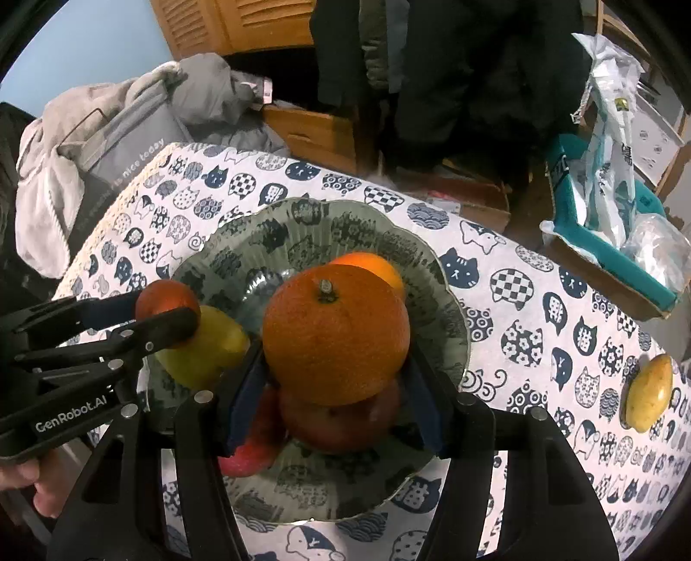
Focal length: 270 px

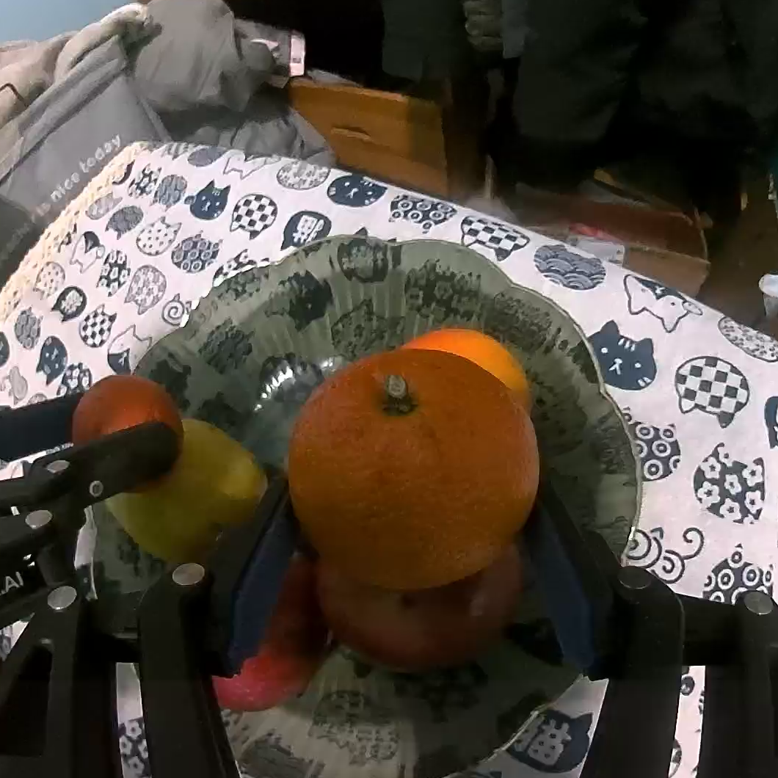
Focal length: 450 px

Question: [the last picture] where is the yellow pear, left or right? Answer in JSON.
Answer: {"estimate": "left"}

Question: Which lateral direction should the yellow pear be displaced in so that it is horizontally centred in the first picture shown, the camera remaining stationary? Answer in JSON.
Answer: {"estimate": "right"}

